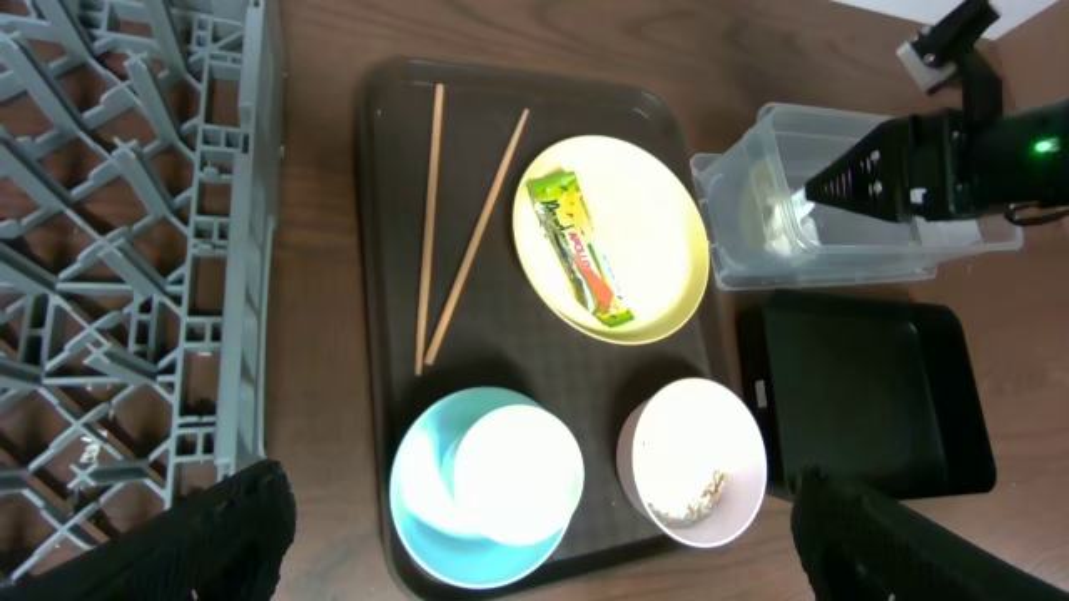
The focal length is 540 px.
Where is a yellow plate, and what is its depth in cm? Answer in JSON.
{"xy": [652, 236], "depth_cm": 49.3}
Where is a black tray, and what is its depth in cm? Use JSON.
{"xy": [513, 349], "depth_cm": 41.9}
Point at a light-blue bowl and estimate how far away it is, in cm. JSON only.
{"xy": [461, 558], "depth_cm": 34.6}
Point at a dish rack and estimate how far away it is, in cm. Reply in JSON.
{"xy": [139, 166], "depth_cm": 28.5}
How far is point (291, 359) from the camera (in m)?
0.363
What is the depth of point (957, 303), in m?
0.638
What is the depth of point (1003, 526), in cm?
56.6
